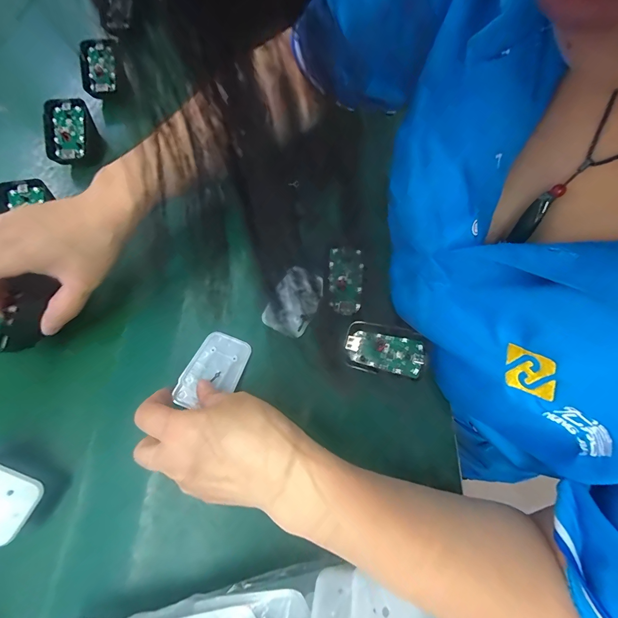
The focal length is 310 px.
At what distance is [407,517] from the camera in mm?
212

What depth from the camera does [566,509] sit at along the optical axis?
170 millimetres

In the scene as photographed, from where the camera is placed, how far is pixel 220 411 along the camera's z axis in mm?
191

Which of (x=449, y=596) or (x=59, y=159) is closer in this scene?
(x=449, y=596)

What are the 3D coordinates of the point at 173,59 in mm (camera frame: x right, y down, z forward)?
(-205, -379, 475)

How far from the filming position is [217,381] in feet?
0.870

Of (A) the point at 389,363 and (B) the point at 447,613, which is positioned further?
(A) the point at 389,363

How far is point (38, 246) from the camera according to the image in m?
0.220

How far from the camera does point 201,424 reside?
18.4cm

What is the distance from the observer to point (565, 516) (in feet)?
0.555

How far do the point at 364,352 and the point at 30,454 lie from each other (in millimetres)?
563

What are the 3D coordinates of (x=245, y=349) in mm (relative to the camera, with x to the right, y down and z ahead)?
(-58, 37, 284)

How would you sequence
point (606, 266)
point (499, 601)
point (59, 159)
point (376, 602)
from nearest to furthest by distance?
1. point (606, 266)
2. point (499, 601)
3. point (376, 602)
4. point (59, 159)

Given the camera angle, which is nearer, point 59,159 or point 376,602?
point 376,602

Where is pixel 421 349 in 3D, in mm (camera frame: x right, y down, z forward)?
(94, 34, 262)

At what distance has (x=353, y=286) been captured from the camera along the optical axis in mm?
293

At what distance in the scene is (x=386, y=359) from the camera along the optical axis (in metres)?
0.267

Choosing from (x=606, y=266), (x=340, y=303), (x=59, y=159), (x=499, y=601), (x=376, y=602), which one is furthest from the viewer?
(x=59, y=159)

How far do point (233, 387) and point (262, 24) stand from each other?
0.670 metres

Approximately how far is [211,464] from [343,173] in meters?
0.289

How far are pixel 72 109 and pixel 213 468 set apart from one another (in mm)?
411

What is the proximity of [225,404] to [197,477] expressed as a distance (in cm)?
4.2

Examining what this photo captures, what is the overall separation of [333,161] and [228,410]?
26.1cm
